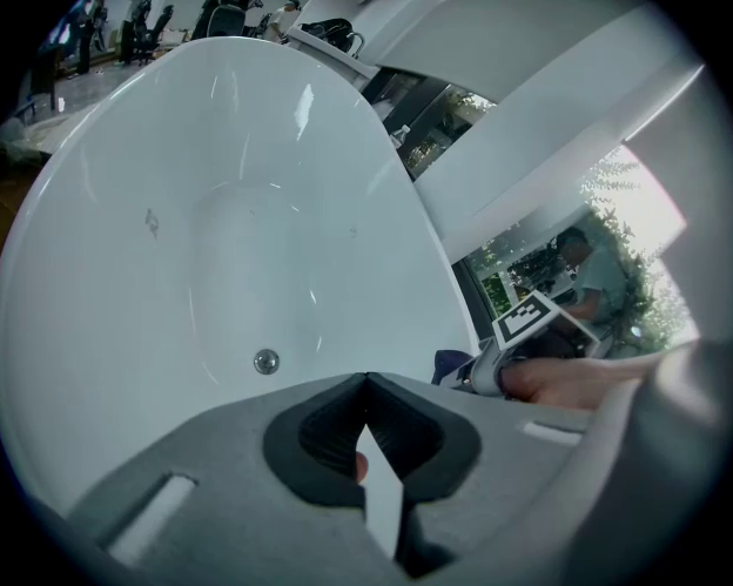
in the picture how much farther away the point at (239, 229) is than the point at (227, 395)
In inches, please. Just the number.
Answer:
7.4
How far from the camera would you say the point at (418, 216) is in inches? Just the number.
Answer:
15.4
For the log: distance between the point at (309, 324) and the point at (239, 229) in inches? Just the number.
Answer:
16.8
Measure the straight-line distance from the point at (208, 348) to the point at (502, 168). In inches, please. Just the number.
Answer:
32.2
Q: distance between the point at (492, 196) and the point at (418, 216) in inches? Just the number.
Answer:
6.7
Could you estimate how far the point at (502, 168) is from the camera in inches? Just the number.
Answer:
10.7
Which one is more distant from the lens: the point at (309, 324) or the point at (492, 196)?
Answer:
point at (309, 324)
Find the distance between the point at (208, 348) and the camera. In inches, please. Just the number.
Answer:
14.4
